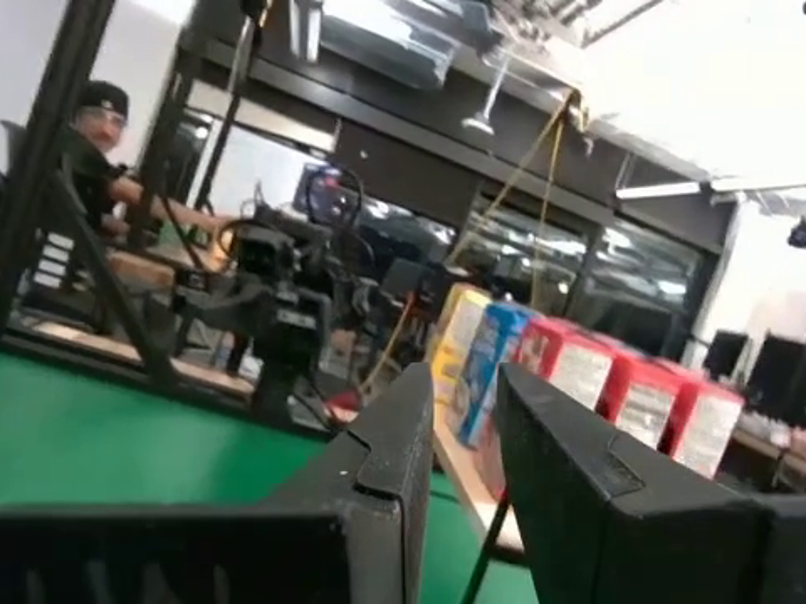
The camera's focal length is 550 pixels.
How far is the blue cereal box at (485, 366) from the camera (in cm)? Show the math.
Actual size: about 12.3 cm
Edges: (455, 433), (514, 305)
Size in pixels = sqrt((514 - 455)^2 + (433 - 305)^2) = 141 px
Distance = focal length * actual size / size in pixels = 550 * 12.3 / 141 = 48.0 cm
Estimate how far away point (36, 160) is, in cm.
68.2
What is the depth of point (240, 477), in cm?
58.3
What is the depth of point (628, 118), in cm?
450.8
